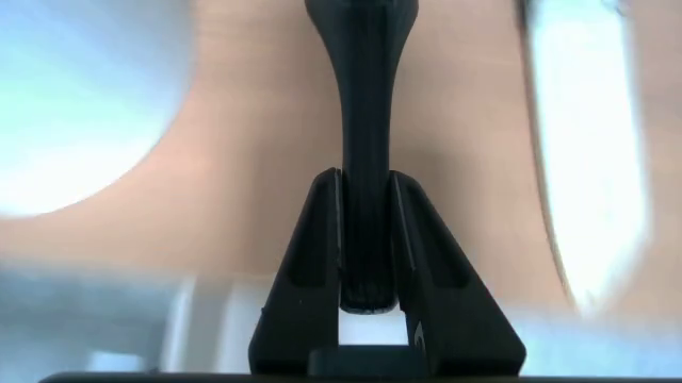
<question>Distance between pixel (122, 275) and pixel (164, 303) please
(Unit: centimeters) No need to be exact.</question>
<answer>3</answer>
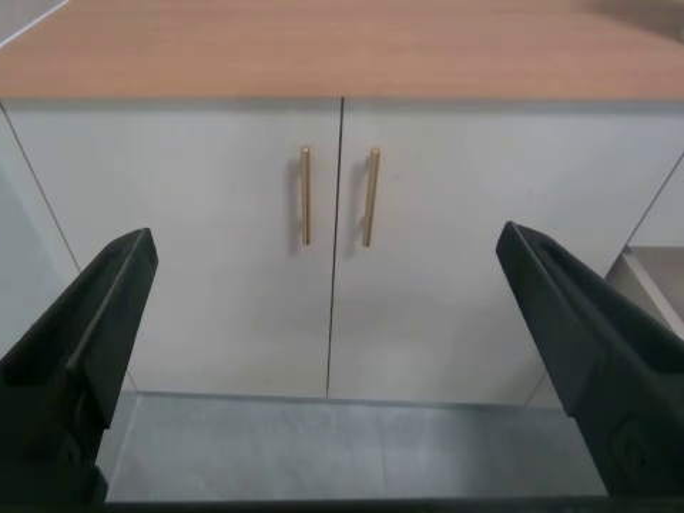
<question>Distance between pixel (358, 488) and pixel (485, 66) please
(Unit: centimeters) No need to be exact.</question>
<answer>79</answer>
